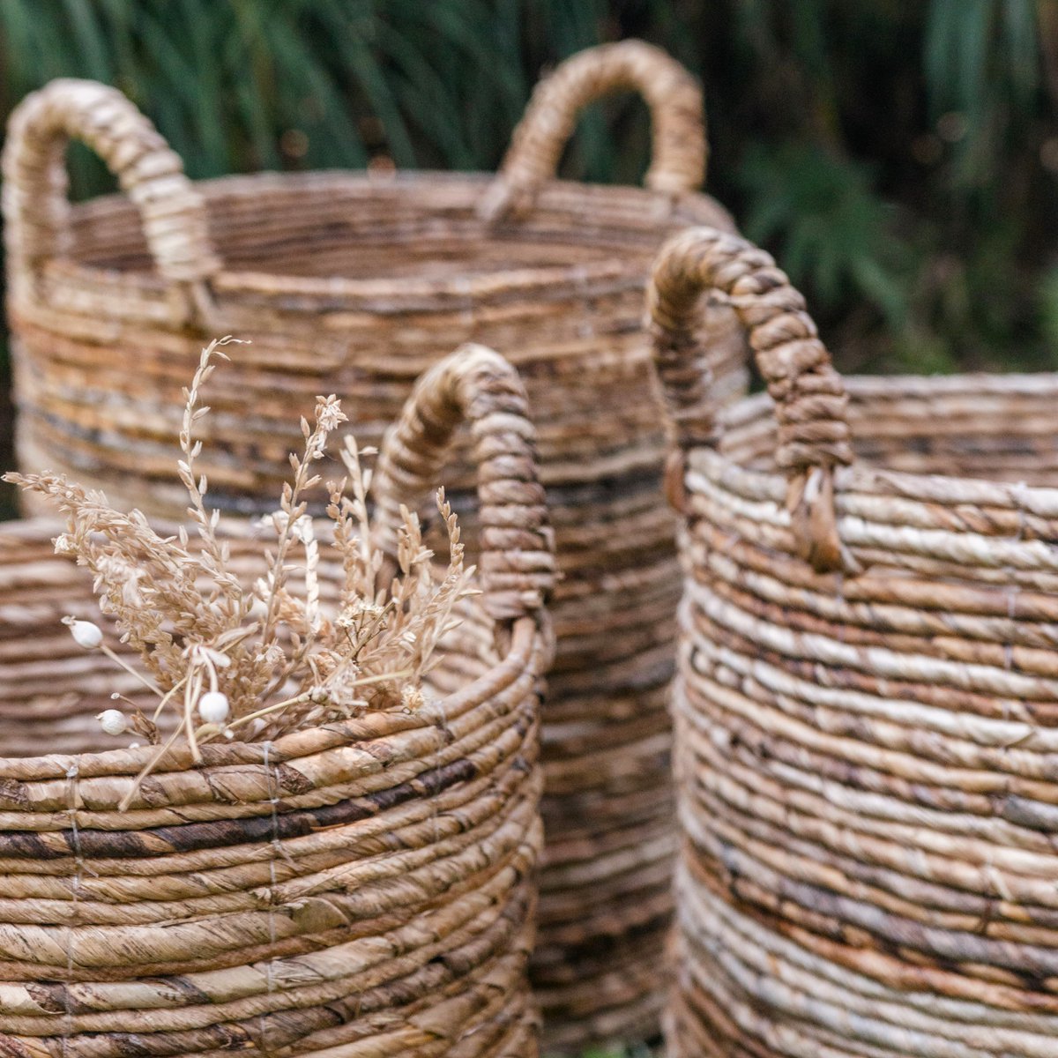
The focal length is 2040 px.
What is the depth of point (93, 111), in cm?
118.5
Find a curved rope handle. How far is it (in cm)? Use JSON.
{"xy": [777, 364], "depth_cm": 94.1}
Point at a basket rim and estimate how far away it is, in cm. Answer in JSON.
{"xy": [413, 285], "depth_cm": 115.8}
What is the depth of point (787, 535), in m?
0.951
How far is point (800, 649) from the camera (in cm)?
95.9
